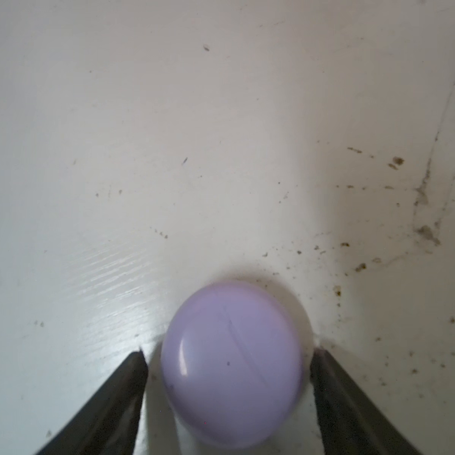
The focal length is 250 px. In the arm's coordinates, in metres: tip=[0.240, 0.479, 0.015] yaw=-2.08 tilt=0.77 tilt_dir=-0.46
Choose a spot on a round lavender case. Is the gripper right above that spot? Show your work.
Round lavender case: at (230, 351)
Spot straight below the gripper: (225, 366)
Gap right in the image ≈ 0.002 m
Gap up in the image ≈ 0.006 m
Image right, in the arm's axes = (cos(yaw), sin(yaw)) = (cos(-2.08), sin(-2.08)) = (-0.487, -0.873)
Image up, in the arm's axes = (-sin(yaw), cos(yaw)) = (0.873, -0.487)
Move = gap right × image right + gap up × image up = 0.002 × (-0.487, -0.873) + 0.006 × (0.873, -0.487) = (0.004, -0.005) m
New position = tip + move = (0.240, 0.479) + (0.004, -0.005) = (0.244, 0.474) m
Length of the move = √(0.004² + (-0.005)²) = 0.006 m
Lined up (within 0.02 m)? 0.006 < 0.02, so yes
